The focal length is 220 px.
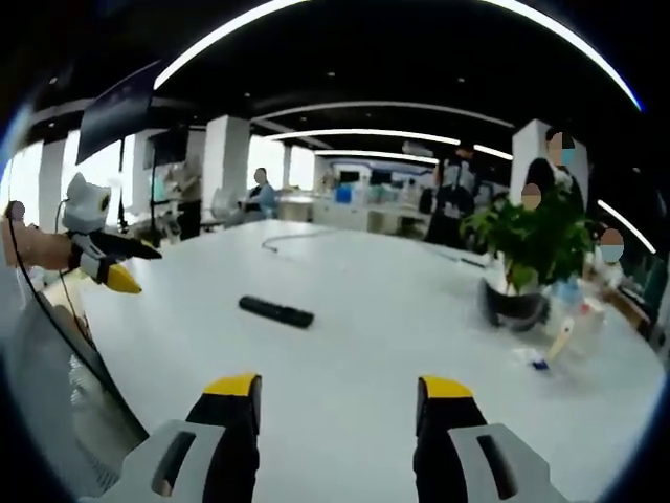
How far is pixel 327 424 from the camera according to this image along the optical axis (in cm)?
19.4

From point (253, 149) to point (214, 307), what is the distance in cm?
491.9

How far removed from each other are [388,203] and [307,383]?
3.690 meters

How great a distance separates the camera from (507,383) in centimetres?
23.0

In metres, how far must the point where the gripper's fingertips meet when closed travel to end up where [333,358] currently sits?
0.180

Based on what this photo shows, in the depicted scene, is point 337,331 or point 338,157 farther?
point 338,157

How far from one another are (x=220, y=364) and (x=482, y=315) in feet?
1.696

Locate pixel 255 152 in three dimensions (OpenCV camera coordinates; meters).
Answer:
(-1.789, -2.647, 4.194)

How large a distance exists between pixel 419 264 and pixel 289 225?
0.747 meters

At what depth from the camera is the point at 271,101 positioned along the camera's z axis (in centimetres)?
275.7

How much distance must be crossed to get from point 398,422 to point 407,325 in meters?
0.208

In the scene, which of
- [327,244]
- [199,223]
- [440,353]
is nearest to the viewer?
[440,353]

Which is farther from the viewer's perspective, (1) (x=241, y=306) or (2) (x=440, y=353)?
(1) (x=241, y=306)

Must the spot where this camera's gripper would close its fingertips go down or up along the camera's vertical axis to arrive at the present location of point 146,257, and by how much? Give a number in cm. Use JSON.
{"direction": "up", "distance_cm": 7.8}

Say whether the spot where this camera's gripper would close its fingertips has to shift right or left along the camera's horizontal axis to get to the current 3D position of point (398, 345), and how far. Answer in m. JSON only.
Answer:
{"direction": "right", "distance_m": 0.087}

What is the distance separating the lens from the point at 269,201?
2.518 m

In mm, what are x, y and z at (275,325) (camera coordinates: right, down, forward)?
(-102, 91, 356)

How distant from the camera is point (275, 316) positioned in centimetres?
37.0

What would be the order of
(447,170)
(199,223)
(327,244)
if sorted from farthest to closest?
(199,223) → (447,170) → (327,244)

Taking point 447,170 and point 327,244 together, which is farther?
point 447,170

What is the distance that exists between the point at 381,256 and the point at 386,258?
24 millimetres

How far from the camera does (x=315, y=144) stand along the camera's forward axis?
4867 mm

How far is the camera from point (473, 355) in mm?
298

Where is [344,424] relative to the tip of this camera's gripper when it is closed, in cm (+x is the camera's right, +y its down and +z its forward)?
(-0.2, 10.8, 6.8)

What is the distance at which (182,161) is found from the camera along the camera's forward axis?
141.0cm

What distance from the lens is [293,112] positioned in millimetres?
3391

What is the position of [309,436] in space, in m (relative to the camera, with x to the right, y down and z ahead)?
(-0.027, 0.167, 0.178)
